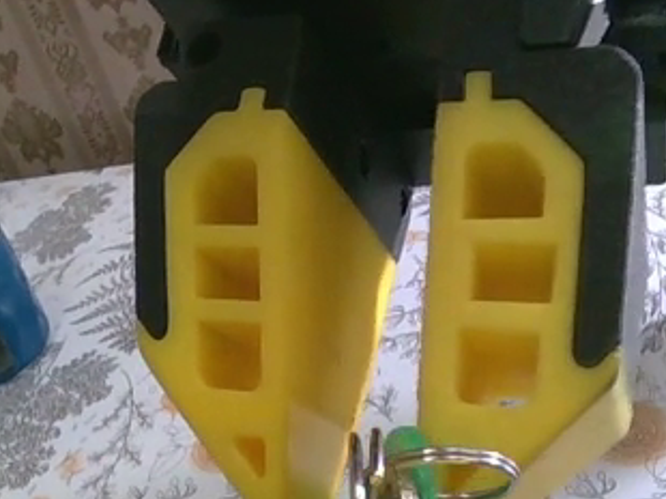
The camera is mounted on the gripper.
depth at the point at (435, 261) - 11.0cm.
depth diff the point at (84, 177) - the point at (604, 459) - 40.6cm.
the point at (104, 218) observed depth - 69.5cm.
